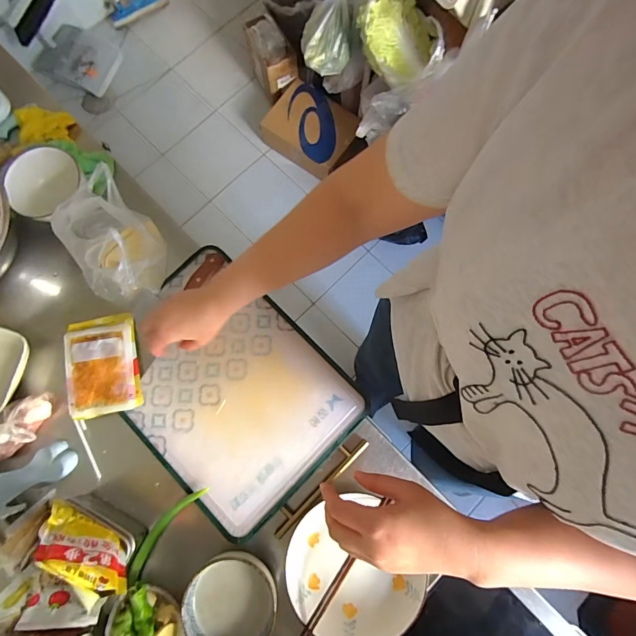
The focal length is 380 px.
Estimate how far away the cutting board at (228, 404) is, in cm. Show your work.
Edges: (142, 357), (286, 499)
Real span ≈ 32.8 cm
Span in pixels = √((286 - 142)² + (499 - 357)²) = 202 px
Depth = focal length · real span / span in pixels = 380 · 32.8 / 202 = 61.7 cm
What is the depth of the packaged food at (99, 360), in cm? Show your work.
Edges: (95, 319), (107, 414)
Real span ≈ 15.5 cm
Span in pixels = √((107 - 95)² + (414 - 319)²) = 96 px
Depth = focal length · real span / span in pixels = 380 · 15.5 / 96 = 61.4 cm
